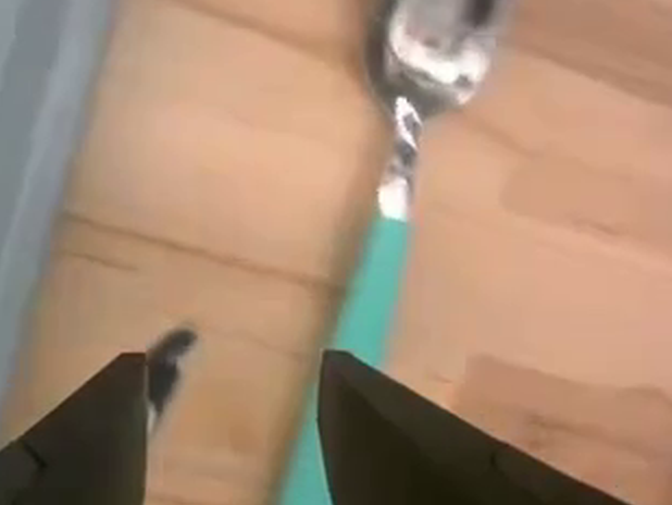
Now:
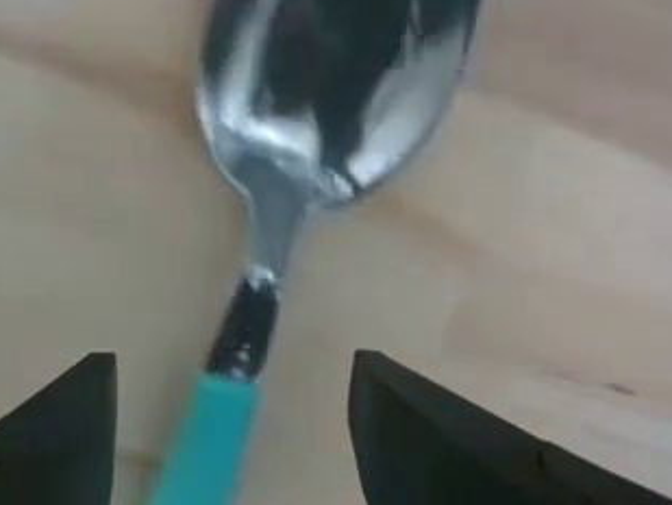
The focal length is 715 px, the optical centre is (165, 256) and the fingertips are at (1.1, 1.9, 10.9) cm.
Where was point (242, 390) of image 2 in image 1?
[399, 228]
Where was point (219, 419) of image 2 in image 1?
[390, 246]
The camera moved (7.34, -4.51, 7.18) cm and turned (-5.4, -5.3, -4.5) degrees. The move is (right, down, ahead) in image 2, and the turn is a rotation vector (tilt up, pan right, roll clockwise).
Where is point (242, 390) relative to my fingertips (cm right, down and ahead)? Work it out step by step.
Same point in image 1: (399, 228)
Lens distortion: small
Corrected for the turn = (399, 228) rotated by (5.4, 5.3, 4.5) degrees = (481, 180)
Parallax in x = 481 − 242 = 239 px
Pixels from centre = 481 − 165 = 316 px
Depth = (focal length × move right − pixels from centre × move ahead) / parallax = (715 × 7.34 − 316 × 7.18) / 239 = (5248.1 − 2268.88) / 239 = 2979.22 / 239 = 12.5 cm
Right of the camera = (x − centre x) × depth / focal length = (242 − 165) × 12.5 / 715 = 1.3 cm
Down from the camera = (y − centre y) × depth / focal length = (390 − 256) × 12.5 / 715 = 2.3 cm
Offset = (right, down, depth) − fingertips = (1.3, 2.3, 12.5) − (1.1, 1.9, 10.9) = (0.2, 0.4, 1.6) cm
Between the fingers? maybe
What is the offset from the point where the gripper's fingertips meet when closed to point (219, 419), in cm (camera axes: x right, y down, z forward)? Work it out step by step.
Same point in image 1: (390, 246)
Lens distortion: small
Corrected for the turn = (390, 246) rotated by (5.4, 5.3, 4.5) degrees = (469, 198)
Parallax in x = 469 − 219 = 250 px
Pixels from centre = 469 − 165 = 304 px
Depth = (focal length × move right − pixels from centre × move ahead) / parallax = (715 × 7.34 − 304 × 7.18) / 250 = (5248.1 − 2182.72) / 250 = 3065.38 / 250 = 12.3 cm
Right of the camera = (x − centre x) × depth / focal length = (219 − 165) × 12.3 / 715 = 0.9 cm
Down from the camera = (y − centre y) × depth / focal length = (419 − 256) × 12.3 / 715 = 2.8 cm
Offset = (right, down, depth) − fingertips = (0.9, 2.8, 12.3) − (1.1, 1.9, 10.9) = (-0.2, 0.9, 1.4) cm
Between the fingers? maybe
